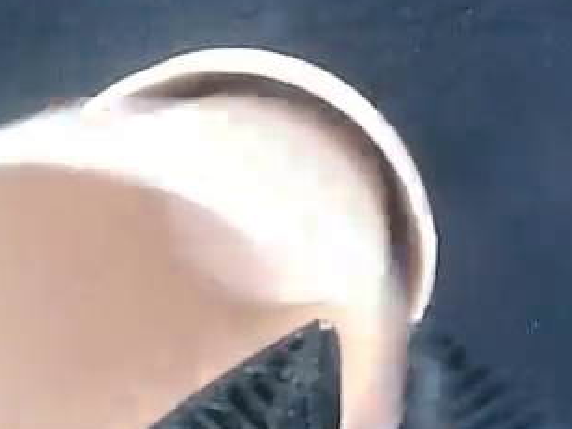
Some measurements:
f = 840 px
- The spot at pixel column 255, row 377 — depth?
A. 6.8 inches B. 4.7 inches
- B.
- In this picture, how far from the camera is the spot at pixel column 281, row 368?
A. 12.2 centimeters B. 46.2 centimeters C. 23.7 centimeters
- A.
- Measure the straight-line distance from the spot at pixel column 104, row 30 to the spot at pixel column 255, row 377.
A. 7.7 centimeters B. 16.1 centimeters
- B.
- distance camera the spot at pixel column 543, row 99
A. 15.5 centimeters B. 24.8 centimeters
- B.
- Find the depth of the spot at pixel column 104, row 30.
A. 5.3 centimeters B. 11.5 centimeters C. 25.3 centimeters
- C.
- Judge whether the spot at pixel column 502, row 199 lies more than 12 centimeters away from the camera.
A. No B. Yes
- B.
